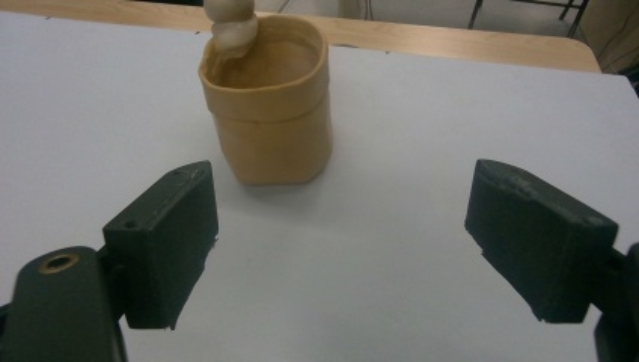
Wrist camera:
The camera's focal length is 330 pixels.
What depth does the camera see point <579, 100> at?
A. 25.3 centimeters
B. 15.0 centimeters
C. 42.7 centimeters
A. 25.3 centimeters
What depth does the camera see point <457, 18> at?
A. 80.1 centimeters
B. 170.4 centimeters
B. 170.4 centimeters
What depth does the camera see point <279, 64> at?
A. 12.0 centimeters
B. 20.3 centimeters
B. 20.3 centimeters
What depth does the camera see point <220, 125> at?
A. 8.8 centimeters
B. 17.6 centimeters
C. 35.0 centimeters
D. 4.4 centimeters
B. 17.6 centimeters
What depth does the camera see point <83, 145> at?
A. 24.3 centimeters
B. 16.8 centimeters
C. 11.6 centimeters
A. 24.3 centimeters
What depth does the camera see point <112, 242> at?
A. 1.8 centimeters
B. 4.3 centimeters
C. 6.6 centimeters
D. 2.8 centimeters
C. 6.6 centimeters
